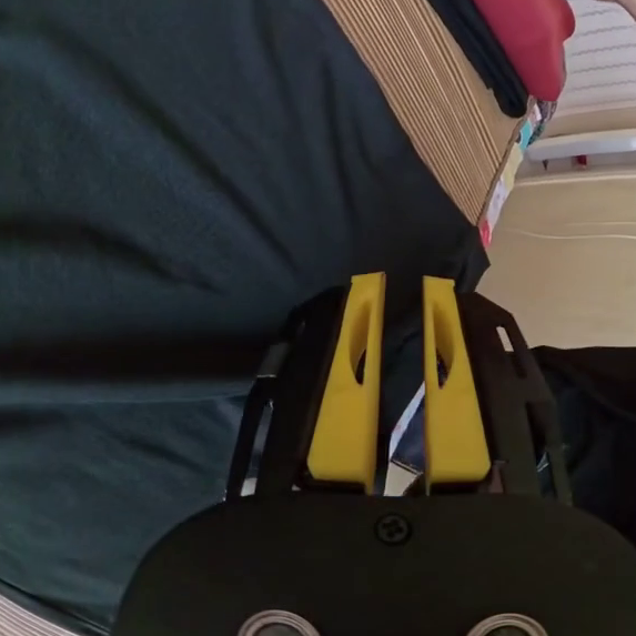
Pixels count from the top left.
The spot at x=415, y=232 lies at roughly 20.4 cm from the camera.
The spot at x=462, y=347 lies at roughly 8.5 cm from the camera.
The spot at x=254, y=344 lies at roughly 14.7 cm from the camera.
